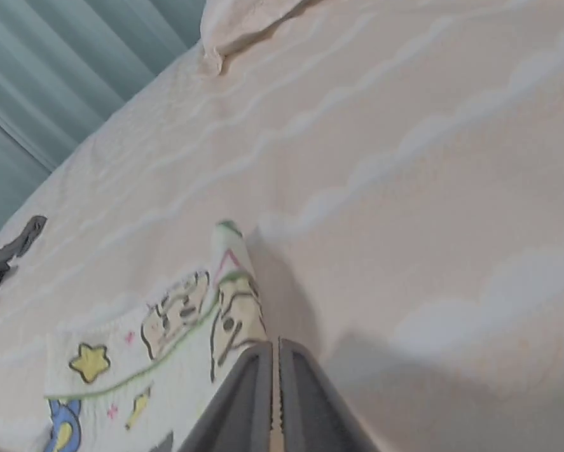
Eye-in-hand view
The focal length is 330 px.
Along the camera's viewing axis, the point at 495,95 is 0.12 m out.
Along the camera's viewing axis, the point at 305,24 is 0.32 m out.
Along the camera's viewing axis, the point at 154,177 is 0.30 m out.
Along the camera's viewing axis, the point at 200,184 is 0.23 m out.
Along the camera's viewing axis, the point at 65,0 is 0.98 m out.
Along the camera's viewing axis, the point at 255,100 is 0.27 m out.
